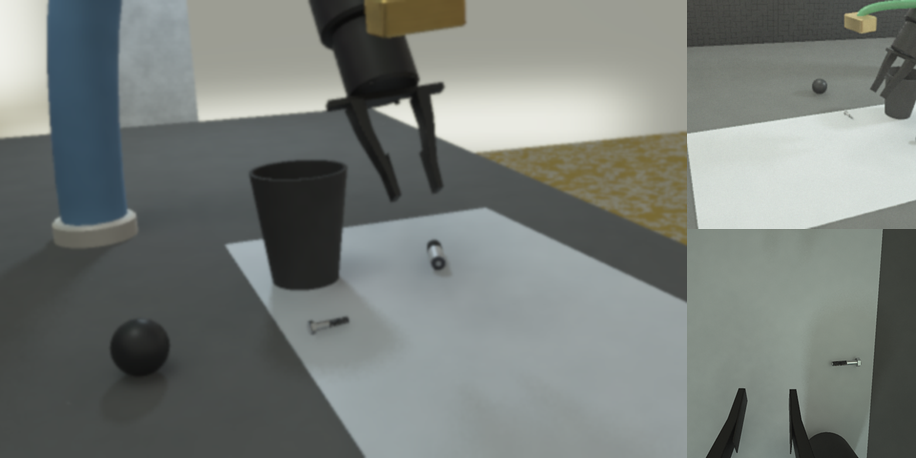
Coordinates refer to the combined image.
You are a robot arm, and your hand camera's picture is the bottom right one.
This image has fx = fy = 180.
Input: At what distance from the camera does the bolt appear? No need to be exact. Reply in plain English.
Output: The estimated depth of the bolt from the camera is 0.20 meters.
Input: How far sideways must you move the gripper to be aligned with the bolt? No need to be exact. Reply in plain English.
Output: The side offset from the fingertips to the bolt works out to 0.09 meters to the right.
